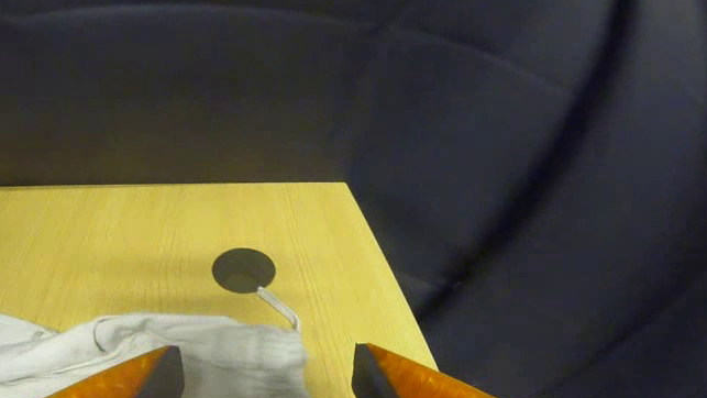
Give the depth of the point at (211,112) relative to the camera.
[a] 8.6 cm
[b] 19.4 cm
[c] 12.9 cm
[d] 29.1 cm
d
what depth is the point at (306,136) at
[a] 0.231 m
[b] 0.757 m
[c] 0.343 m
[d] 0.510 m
c
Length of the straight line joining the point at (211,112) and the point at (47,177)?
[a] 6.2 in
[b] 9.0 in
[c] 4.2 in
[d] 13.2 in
b
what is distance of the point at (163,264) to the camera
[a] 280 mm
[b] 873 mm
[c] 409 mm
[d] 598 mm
a
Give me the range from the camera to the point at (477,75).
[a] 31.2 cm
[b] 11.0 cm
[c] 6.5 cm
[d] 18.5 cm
a
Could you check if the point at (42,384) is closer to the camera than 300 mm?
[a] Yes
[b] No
a
